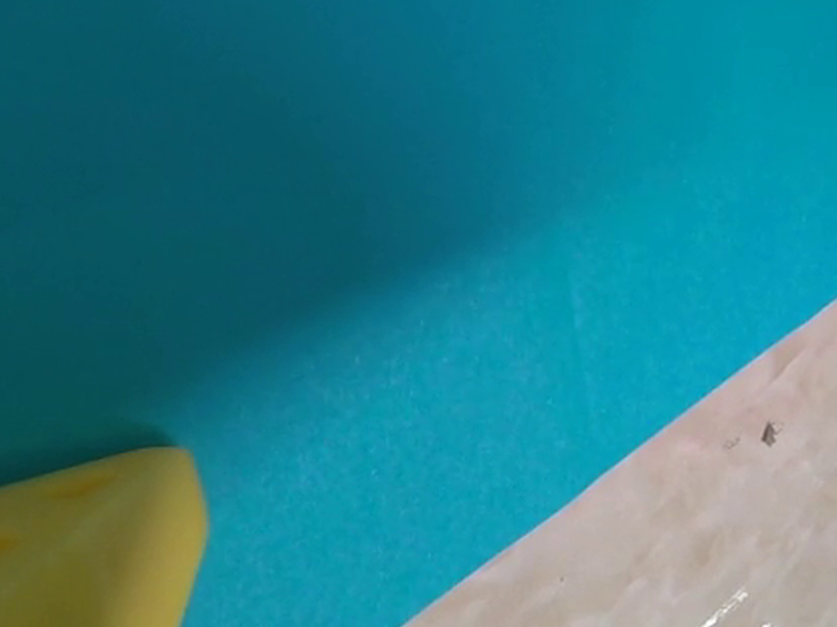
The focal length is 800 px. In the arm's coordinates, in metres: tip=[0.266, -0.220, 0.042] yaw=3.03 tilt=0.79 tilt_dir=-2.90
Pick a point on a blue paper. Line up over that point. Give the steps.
Blue paper: pixel (385, 71)
Spot straight below the gripper: (415, 414)
Offset right in the picture ≈ -0.002 m
Offset up in the picture ≈ 0.048 m
Picture right, in the arm's axes = (cos(yaw), sin(yaw)) = (cos(3.03), sin(3.03)) = (-0.994, 0.111)
Picture up, in the arm's axes = (-sin(yaw), cos(yaw)) = (-0.111, -0.994)
Move = offset right × picture right + offset up × picture up = -0.002 × (-0.994, 0.111) + 0.048 × (-0.111, -0.994) = (-0.003, -0.048) m
New position = tip + move = (0.266, -0.220) + (-0.003, -0.048) = (0.263, -0.268) m
Distance to move = √((-0.003)² + (-0.048)²) = 0.048 m
Already lined up (within 0.02 m)? 0.048 ≥ 0.02, so no
